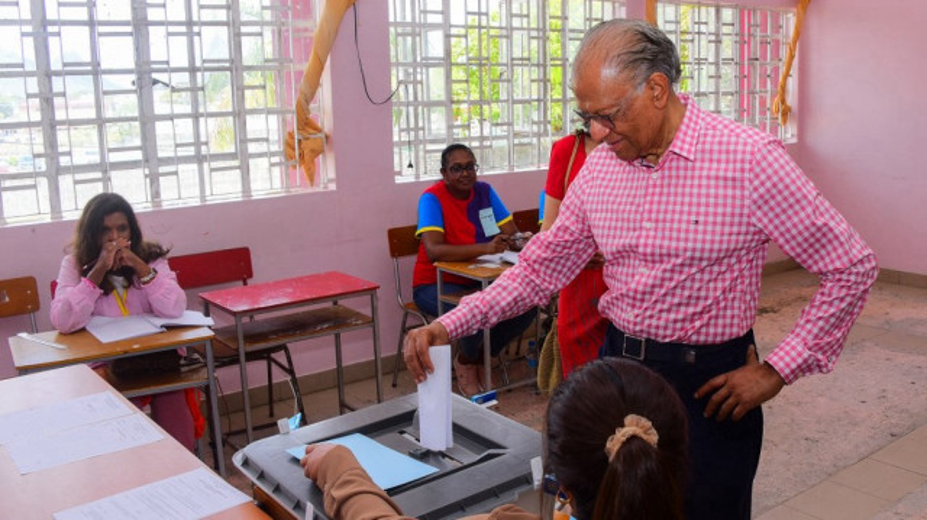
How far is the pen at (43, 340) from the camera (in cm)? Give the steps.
Edges: (17, 333), (66, 348)
Real size across the view ~ 19.3 cm
Size in the image = sqrt((66 - 17)**2 + (348 - 333)**2) = 51 px
Focal length ~ 850 px
Distance from the camera = focal length * real size / size in the image = 850 * 19.3 / 51 = 321.7 cm
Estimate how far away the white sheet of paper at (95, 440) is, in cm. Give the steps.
Edges: (12, 460), (158, 427)
Real size across the view ~ 32.7 cm
Size in the image = sqrt((158 - 12)**2 + (460 - 427)**2) = 150 px
Distance from the camera = focal length * real size / size in the image = 850 * 32.7 / 150 = 185.3 cm
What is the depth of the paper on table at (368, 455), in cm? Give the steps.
Edges: (287, 450), (437, 471)
Real size across the view ~ 27.8 cm
Size in the image = sqrt((437 - 287)**2 + (471 - 450)**2) = 151 px
Distance from the camera = focal length * real size / size in the image = 850 * 27.8 / 151 = 156.5 cm
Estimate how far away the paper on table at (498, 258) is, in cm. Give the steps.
Edges: (477, 258), (518, 260)
Real size across the view ~ 21.8 cm
Size in the image = sqrt((518 - 477)**2 + (260 - 258)**2) = 41 px
Distance from the camera = focal length * real size / size in the image = 850 * 21.8 / 41 = 452.0 cm
